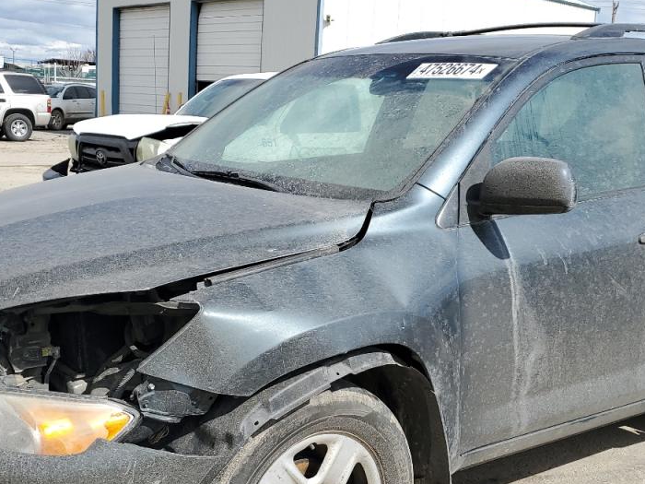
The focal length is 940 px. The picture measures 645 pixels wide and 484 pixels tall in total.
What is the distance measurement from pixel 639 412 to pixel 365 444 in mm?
1545

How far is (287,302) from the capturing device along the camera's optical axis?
8.62ft

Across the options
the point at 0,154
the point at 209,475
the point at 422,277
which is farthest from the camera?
the point at 0,154

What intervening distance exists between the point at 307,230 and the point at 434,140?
2.20 ft

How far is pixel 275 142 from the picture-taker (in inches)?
151

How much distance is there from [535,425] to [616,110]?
1286mm

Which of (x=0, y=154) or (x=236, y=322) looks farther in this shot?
(x=0, y=154)

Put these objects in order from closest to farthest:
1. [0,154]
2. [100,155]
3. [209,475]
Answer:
[209,475] → [100,155] → [0,154]

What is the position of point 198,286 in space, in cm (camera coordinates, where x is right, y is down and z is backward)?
(-34, 12, -262)

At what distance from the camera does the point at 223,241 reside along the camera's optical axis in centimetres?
277

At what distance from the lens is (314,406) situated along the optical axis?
2.68 meters

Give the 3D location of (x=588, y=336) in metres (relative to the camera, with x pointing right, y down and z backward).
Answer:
(0.98, 0.35, -3.44)

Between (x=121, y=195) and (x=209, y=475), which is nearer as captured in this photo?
(x=209, y=475)

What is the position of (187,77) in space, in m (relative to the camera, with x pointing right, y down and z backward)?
(-3.71, -4.50, -26.38)

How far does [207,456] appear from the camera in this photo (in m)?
2.46

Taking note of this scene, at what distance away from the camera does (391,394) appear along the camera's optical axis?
3069 mm

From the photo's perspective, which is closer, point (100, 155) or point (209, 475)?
point (209, 475)

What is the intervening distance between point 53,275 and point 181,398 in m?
0.51

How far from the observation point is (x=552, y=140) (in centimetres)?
348

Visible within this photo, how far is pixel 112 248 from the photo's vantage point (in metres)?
2.75

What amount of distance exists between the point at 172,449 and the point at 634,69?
2.46 metres

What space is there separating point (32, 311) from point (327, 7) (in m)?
20.3

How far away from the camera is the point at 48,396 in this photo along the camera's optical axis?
2422 mm
